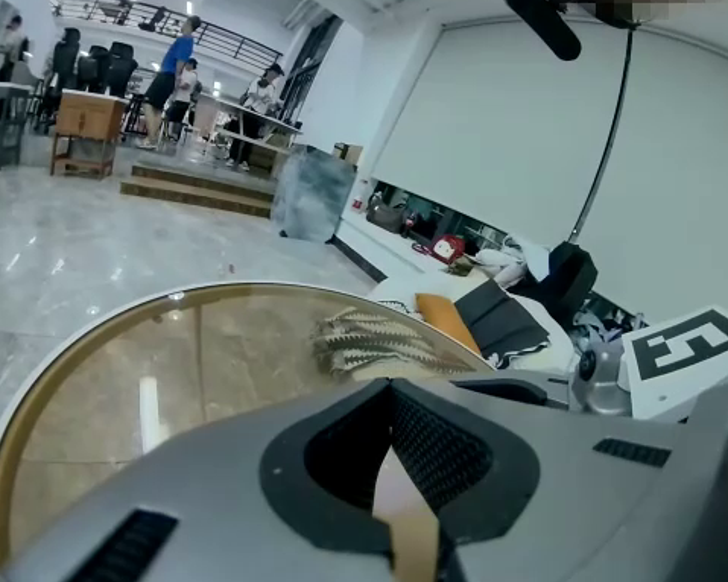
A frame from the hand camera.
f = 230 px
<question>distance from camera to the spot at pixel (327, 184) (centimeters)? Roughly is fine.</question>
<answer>The camera is 181 centimeters from the spot at pixel (327, 184).</answer>
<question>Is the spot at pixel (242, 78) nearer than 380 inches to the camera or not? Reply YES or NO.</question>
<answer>YES</answer>
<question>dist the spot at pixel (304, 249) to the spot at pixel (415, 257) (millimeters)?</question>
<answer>It comes to 882 millimeters.</answer>
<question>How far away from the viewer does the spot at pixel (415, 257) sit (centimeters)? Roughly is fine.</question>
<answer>It's roughly 148 centimeters from the lens.</answer>
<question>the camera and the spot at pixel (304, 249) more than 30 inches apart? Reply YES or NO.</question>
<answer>YES</answer>
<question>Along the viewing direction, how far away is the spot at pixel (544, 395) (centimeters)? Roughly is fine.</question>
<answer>It's roughly 11 centimeters from the lens.</answer>
